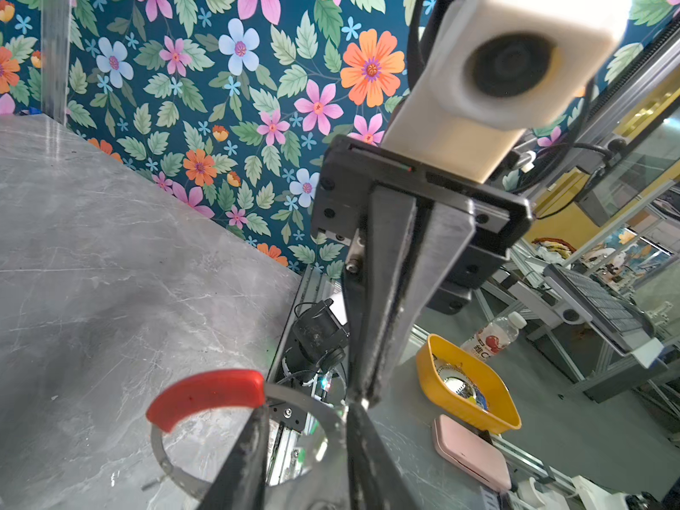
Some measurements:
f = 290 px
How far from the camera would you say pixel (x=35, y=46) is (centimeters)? Its depth is about 54.4 centimeters.
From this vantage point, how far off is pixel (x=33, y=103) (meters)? About 0.588 meters from the camera.
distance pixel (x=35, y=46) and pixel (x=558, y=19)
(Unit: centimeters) roughly 91.8 centimeters
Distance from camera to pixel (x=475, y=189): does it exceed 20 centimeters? No
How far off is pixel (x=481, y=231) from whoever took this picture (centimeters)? Estimated at 15.1 centimeters.
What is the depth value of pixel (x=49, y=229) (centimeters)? The camera is 42.3 centimeters from pixel (x=49, y=229).
